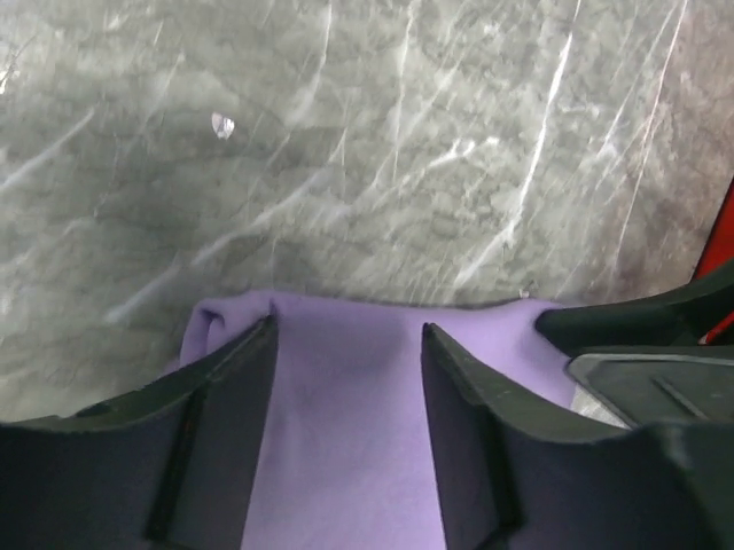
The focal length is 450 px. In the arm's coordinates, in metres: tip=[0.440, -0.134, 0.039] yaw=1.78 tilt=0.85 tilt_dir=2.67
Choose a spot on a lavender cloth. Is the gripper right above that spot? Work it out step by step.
Lavender cloth: at (345, 480)
Going straight down, the gripper lands at: (316, 314)
Error right in the image ~ 0.014 m
Error up in the image ~ -0.080 m
Image right, in the arm's axes = (cos(yaw), sin(yaw)) = (cos(1.78), sin(1.78)) = (-0.208, 0.978)
Image up, in the arm's axes = (-sin(yaw), cos(yaw)) = (-0.978, -0.208)
Move = error right * image right + error up * image up = 0.014 * (-0.208, 0.978) + (-0.080) * (-0.978, -0.208) = (0.075, 0.030) m
New position = tip + move = (0.440, -0.134) + (0.075, 0.030) = (0.515, -0.104) m
Length of the move = sqrt(0.075**2 + 0.030**2) = 0.081 m
Lined up (within 0.02 m)? 0.081 >= 0.02, so no
